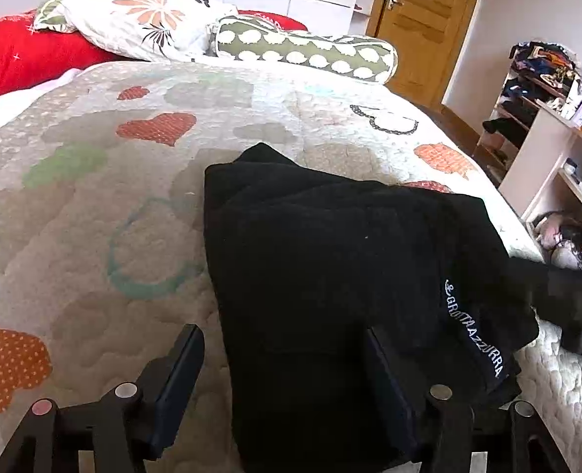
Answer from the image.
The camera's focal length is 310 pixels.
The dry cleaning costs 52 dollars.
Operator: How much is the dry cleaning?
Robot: 52 dollars
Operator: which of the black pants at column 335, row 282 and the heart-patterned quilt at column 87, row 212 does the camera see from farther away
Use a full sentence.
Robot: Measured from the camera, the farther of the black pants at column 335, row 282 and the heart-patterned quilt at column 87, row 212 is the heart-patterned quilt.
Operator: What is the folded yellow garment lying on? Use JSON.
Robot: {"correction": "the folded garment is black, not yellow", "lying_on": "a bed"}
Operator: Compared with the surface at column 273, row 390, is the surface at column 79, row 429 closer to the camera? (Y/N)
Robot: Y
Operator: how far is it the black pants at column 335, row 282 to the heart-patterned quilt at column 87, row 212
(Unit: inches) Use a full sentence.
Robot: In the real scene, the black pants at column 335, row 282 and the heart-patterned quilt at column 87, row 212 are separated by 7.3 inches, point to point.
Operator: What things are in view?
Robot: A folded black garment on a heart-patterned bedspread, with pillows, a wooden door, shelves of clothes and dark gripper fingers.
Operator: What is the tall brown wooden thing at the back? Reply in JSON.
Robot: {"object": "door"}
